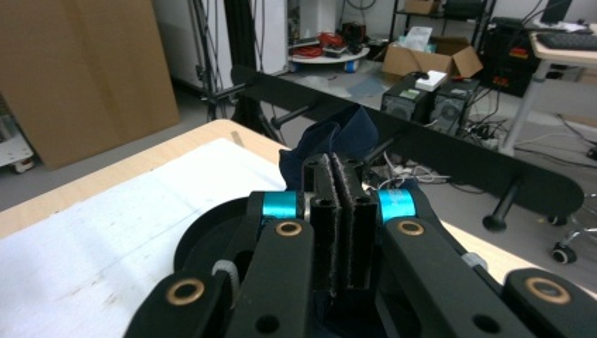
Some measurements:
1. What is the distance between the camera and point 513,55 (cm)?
roughly 228.3 cm
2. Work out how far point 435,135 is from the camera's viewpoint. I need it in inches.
roughly 6.5 in
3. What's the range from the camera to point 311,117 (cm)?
roughly 22.0 cm
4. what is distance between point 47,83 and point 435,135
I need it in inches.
roughly 68.4 in
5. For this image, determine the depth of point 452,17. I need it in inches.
roughly 102.7 in
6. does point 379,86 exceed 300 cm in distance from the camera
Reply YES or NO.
NO
